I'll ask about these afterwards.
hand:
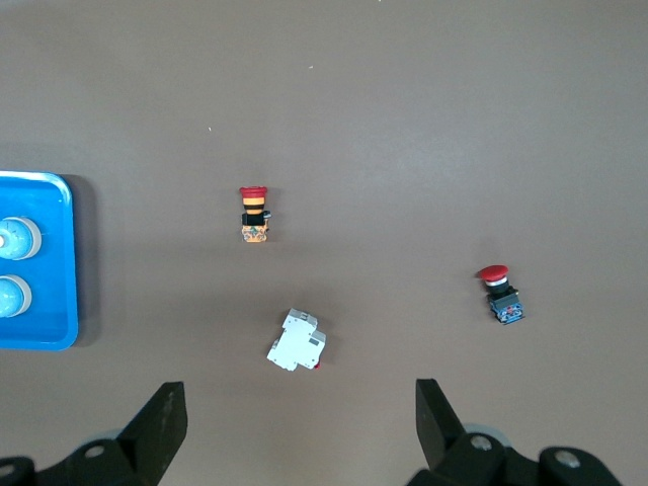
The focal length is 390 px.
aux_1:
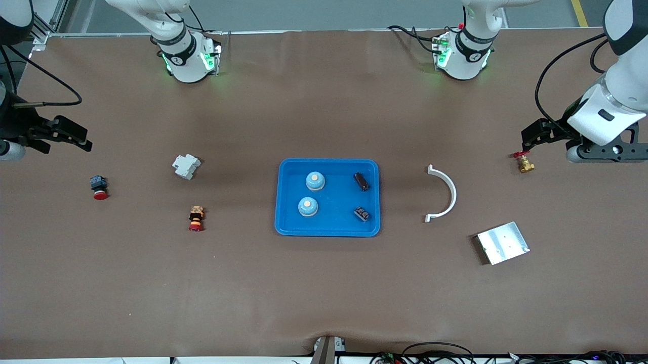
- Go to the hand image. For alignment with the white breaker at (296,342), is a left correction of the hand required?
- yes
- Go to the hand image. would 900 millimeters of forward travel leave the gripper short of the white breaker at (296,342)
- no
